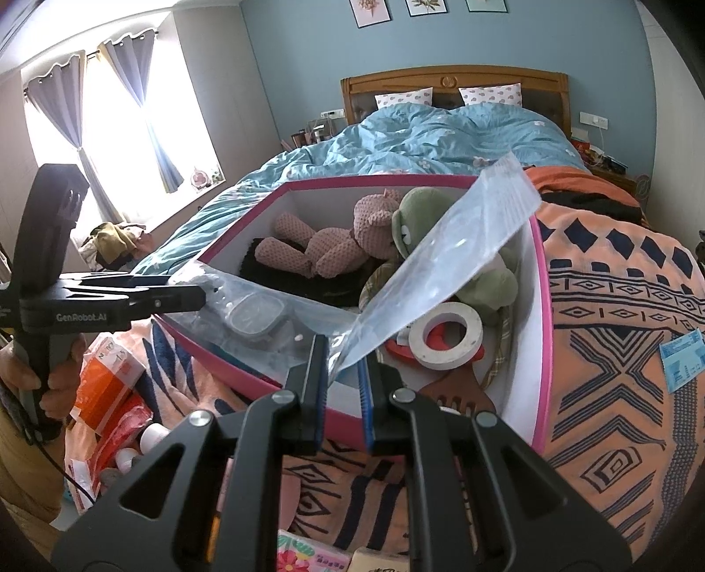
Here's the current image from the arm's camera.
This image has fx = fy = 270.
In camera coordinates, point [547, 400] has a depth of 8.0 cm.
Measured from the camera, point [222, 212] is 102.2 cm away.
Point [127, 193] sits 173.6 cm from the camera.
Measured from the camera, point [211, 309] is 18.1 cm away.
The camera sees point [170, 108] at a depth of 173.0 cm.
The vector from point [170, 108] to point [228, 407] has a length of 265.0 cm.
From where the picture was taken, point [228, 407] is about 23.4 cm away.
Point [220, 252] has a depth from the camera of 27.7 cm.
